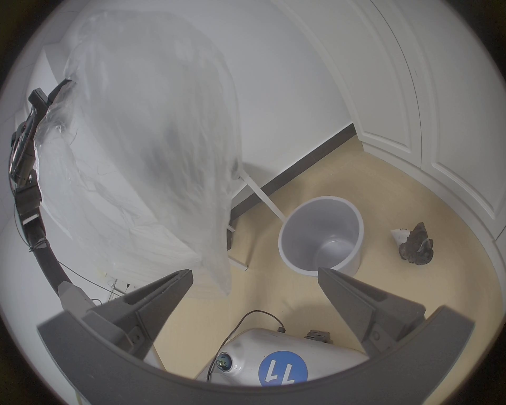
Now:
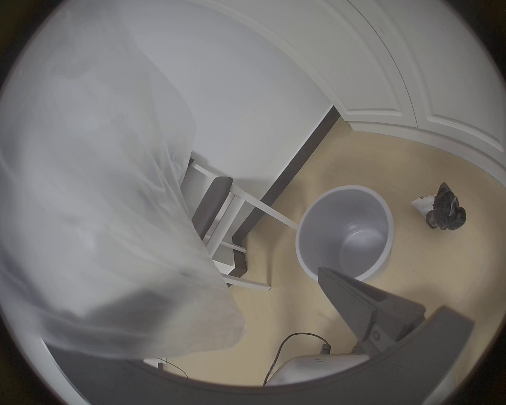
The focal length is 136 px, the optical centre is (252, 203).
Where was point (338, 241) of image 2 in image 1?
[316, 244]
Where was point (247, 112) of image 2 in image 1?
[271, 104]
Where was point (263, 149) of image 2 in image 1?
[276, 142]
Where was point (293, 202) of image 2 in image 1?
[289, 198]
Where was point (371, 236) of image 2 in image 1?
[347, 248]
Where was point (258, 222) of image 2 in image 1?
[252, 207]
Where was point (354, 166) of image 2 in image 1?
[353, 183]
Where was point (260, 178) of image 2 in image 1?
[266, 167]
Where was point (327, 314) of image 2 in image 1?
[290, 304]
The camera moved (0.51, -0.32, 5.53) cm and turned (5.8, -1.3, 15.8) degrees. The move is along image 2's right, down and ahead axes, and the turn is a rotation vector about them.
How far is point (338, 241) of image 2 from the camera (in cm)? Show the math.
In image 1: (316, 244)
Lens distortion: too large to triangulate
Depth ≈ 41.2 cm
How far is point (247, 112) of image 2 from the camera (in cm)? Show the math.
In image 1: (271, 104)
Lens distortion: too large to triangulate
Depth ≈ 66.9 cm
